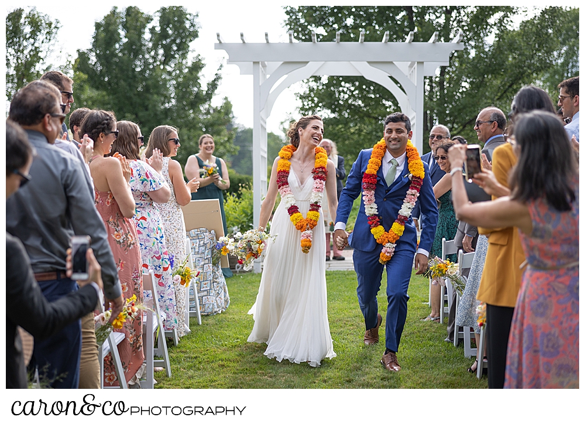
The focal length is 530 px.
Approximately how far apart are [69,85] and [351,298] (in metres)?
4.61

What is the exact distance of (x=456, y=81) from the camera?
47.4ft

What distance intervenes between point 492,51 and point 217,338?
474 inches

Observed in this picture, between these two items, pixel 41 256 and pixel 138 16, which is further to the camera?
pixel 138 16

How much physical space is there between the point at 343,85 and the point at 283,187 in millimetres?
11157

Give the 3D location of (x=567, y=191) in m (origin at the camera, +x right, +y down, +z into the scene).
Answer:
(1.22, -0.09, 2.37)

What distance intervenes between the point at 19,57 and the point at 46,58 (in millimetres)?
939

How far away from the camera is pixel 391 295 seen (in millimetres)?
4484

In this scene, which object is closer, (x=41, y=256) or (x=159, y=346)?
(x=41, y=256)

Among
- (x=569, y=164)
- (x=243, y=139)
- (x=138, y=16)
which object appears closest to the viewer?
(x=569, y=164)

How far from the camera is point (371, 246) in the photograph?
184 inches

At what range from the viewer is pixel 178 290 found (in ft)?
18.0

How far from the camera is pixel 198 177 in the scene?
7488 millimetres

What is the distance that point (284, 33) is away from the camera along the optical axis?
1645 cm

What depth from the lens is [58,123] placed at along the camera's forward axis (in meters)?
2.58

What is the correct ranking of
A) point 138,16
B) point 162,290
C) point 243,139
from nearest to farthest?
point 162,290
point 138,16
point 243,139

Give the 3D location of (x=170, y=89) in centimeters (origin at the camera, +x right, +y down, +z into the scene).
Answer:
(-518, -518, 2270)

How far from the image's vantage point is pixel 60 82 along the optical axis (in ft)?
13.2

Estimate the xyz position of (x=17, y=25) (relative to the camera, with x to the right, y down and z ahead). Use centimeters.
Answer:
(-735, -499, 1430)

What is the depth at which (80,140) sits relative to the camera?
13.1 ft

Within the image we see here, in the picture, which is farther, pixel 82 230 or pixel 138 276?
pixel 138 276

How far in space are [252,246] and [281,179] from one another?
0.74m

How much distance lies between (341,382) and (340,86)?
488 inches
